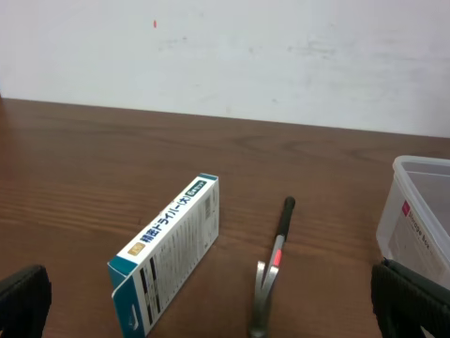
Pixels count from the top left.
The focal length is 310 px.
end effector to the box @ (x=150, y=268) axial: 9.7cm
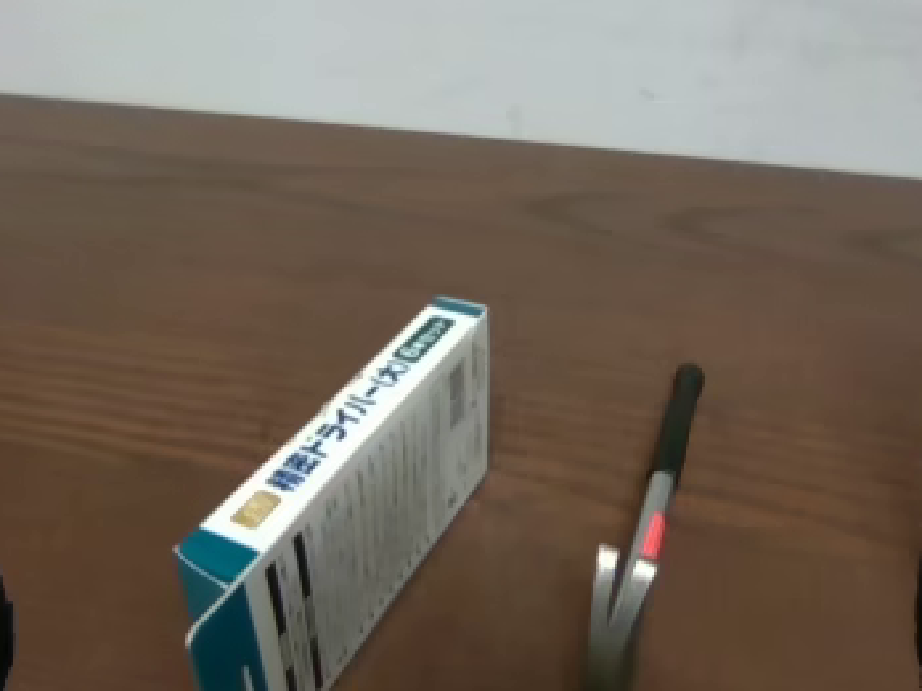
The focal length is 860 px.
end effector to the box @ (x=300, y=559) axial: 10.0cm
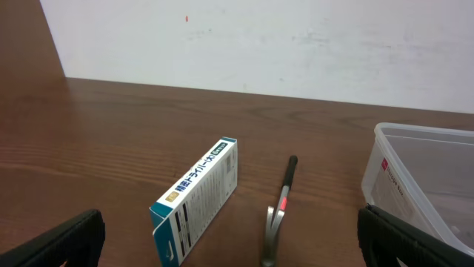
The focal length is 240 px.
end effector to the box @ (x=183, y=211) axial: 9.7cm
